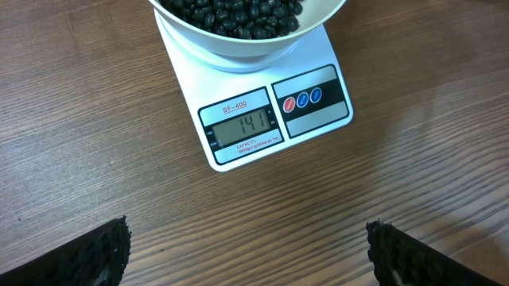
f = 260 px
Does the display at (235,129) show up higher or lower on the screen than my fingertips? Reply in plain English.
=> In the frame, the display at (235,129) appears higher than the fingertips.
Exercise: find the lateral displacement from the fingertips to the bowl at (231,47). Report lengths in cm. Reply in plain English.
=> Measured sideways from the fingers, the position of the bowl at (231,47) is 1.6cm to the left.
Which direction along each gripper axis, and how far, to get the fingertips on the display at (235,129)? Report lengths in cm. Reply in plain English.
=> Measured from the fingertips in the gripper frame, the display at (235,129) lies 1.7cm to the left, 2.2cm down and 14.9cm forward.
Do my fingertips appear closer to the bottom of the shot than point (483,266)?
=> No.
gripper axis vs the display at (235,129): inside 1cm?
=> no
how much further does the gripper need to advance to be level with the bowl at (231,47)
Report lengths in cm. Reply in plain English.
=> The approach-axis offset between the TCP and the bowl at (231,47) is 11.4cm.
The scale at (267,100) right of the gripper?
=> yes
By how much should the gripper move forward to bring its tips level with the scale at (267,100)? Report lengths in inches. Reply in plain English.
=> The remaining forward travel before the fingers are even with the scale at (267,100) is 6.5in.
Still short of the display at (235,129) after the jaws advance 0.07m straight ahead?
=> yes
